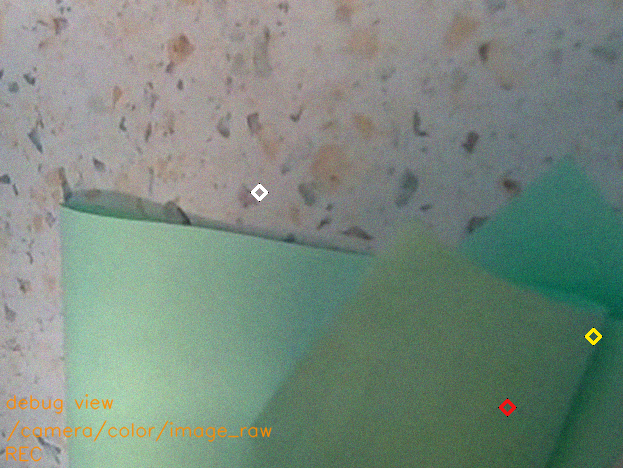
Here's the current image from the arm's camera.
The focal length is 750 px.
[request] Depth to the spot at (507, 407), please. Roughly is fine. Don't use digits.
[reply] seven centimetres
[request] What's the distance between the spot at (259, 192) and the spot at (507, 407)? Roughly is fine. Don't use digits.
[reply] four centimetres
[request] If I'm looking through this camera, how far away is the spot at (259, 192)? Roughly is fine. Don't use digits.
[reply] nine centimetres
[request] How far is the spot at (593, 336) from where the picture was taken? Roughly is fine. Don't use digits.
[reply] seven centimetres
